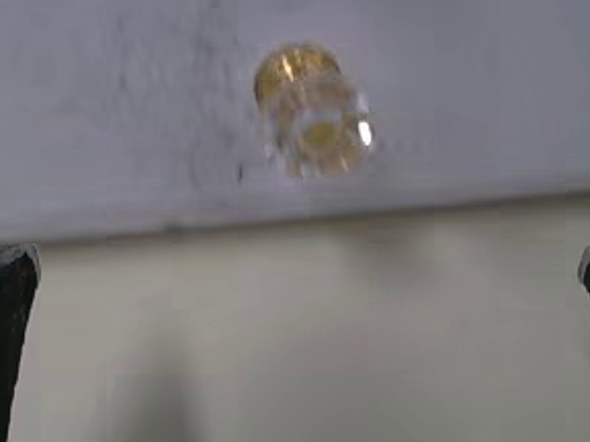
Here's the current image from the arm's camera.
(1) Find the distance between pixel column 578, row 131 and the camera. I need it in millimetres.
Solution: 152 mm.
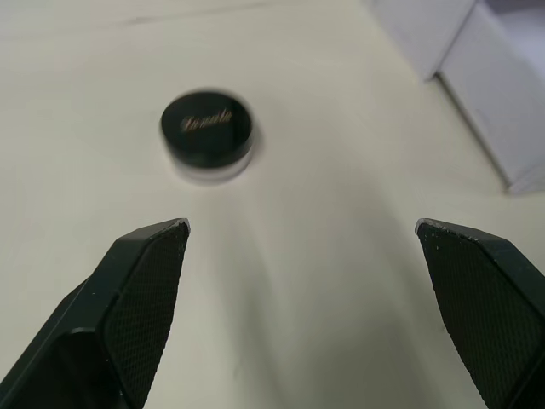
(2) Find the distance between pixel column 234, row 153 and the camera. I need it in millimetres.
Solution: 191 mm.
